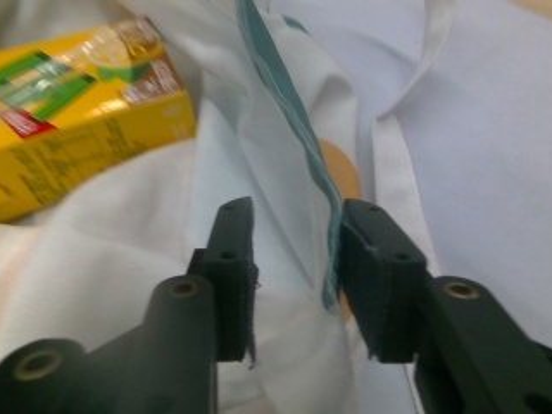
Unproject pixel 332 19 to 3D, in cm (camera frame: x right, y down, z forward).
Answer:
(3.8, -12.6, 25.2)

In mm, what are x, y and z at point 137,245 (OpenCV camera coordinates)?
(-47, 13, 126)

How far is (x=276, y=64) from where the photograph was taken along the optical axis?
11.1cm

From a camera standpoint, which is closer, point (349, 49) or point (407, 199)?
point (407, 199)

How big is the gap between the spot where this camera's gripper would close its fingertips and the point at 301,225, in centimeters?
1.6

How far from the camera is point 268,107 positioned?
13.3 cm

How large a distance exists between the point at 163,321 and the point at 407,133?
172 millimetres

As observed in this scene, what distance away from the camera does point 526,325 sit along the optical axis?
144 millimetres

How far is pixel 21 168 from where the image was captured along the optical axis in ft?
0.484

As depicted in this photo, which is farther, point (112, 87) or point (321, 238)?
point (112, 87)

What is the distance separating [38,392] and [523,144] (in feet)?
0.720

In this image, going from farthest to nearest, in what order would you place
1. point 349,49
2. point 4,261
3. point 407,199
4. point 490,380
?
1. point 349,49
2. point 407,199
3. point 4,261
4. point 490,380

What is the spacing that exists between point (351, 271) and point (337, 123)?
0.108 meters

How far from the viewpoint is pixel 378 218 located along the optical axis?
9.0 cm

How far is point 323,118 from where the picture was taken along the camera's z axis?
0.180 m

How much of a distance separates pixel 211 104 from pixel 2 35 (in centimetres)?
13.6

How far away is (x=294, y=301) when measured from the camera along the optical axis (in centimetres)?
12.1

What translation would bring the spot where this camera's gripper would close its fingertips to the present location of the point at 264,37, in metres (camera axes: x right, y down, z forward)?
(-0.009, -0.061, 0.007)

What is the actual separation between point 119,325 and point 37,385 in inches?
1.91

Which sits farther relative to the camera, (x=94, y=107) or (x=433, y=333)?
(x=94, y=107)

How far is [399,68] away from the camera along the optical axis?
0.224 metres

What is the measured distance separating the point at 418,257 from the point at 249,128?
89 millimetres

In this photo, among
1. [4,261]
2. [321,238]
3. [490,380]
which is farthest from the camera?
[4,261]

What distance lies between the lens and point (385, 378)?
132 millimetres

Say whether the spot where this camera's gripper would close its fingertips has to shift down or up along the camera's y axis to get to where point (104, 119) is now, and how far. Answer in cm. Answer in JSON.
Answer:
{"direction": "up", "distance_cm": 4.1}

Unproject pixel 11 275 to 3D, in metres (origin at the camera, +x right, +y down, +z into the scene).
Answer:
(-0.099, 0.026, 0.137)

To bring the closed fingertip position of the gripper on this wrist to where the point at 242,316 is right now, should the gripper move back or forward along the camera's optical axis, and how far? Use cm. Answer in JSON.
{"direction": "back", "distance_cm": 3.7}
